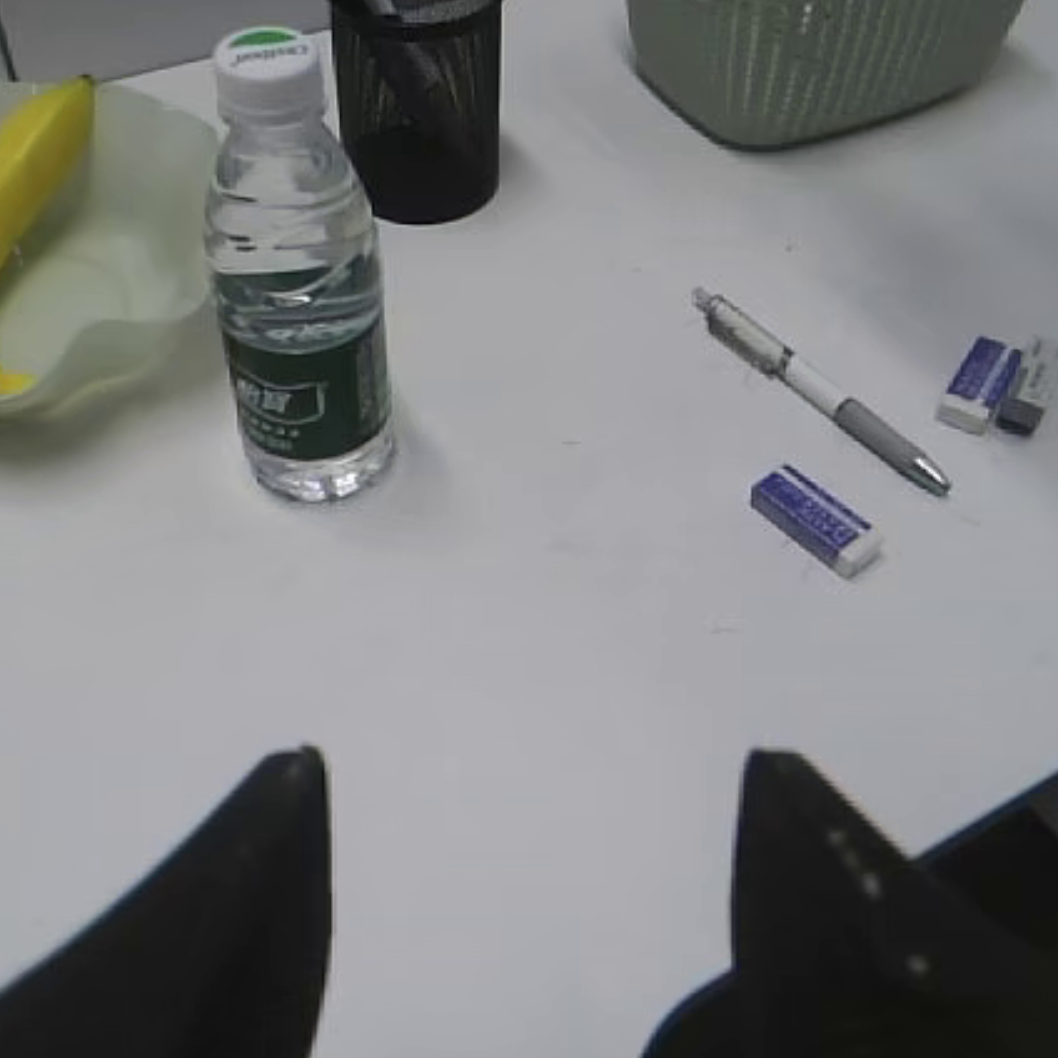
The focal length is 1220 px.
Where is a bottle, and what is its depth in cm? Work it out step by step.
Pixel: (293, 248)
Opposite edges: (213, 277), (375, 249)
Size in the image = √((375 − 213)² + (277 − 249)²) = 164 px
Actual size ≈ 5.4 cm
Depth = focal length × actual size / size in the image = 1220 × 5.4 / 164 = 40.2 cm
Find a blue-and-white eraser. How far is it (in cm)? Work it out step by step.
Pixel: (787, 497)
Opposite edges: (762, 479), (869, 560)
Size in the image = √((869 − 762)² + (560 − 479)²) = 134 px
Actual size ≈ 5.0 cm
Depth = focal length × actual size / size in the image = 1220 × 5.0 / 134 = 45.5 cm
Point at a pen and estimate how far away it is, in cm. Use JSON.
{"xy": [732, 328], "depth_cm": 54.5}
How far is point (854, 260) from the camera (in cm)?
58.4
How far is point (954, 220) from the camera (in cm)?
60.6
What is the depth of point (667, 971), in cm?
35.8
